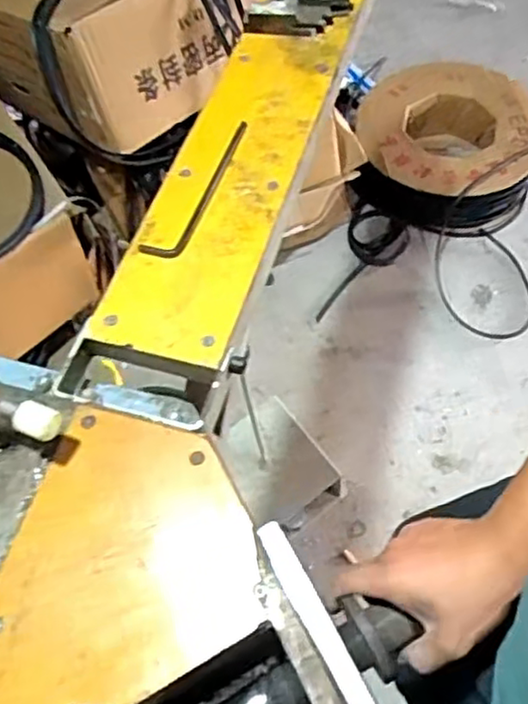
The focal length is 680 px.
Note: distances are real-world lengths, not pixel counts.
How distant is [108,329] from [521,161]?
1322mm

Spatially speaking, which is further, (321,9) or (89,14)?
(89,14)

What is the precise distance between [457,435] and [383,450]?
0.527ft

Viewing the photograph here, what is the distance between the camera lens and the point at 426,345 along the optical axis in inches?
61.03

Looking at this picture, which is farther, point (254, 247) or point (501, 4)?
point (501, 4)

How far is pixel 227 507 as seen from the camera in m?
0.492

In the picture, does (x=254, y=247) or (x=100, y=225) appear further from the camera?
(x=100, y=225)

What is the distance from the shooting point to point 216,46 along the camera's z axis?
1267mm

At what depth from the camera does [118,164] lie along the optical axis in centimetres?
133.8

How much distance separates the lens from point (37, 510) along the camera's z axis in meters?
0.506

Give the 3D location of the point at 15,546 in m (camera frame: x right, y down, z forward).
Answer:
(-0.168, 0.131, 0.495)

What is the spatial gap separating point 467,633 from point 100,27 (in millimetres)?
1046

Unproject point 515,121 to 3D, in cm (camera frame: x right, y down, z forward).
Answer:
(65.3, -59.9, 166.6)

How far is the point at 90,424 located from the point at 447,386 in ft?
3.628

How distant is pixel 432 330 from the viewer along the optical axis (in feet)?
5.141

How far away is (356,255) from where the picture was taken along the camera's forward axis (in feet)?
5.549

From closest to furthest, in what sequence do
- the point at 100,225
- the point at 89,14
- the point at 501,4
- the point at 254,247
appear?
the point at 254,247
the point at 89,14
the point at 100,225
the point at 501,4

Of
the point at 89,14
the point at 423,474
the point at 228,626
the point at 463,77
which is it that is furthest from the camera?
the point at 463,77

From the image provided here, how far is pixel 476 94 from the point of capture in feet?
5.673

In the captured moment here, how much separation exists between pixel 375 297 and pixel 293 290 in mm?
198

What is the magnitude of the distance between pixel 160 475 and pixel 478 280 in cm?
128.7

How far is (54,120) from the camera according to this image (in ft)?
4.408

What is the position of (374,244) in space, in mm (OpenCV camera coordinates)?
(286, -279, 1702)
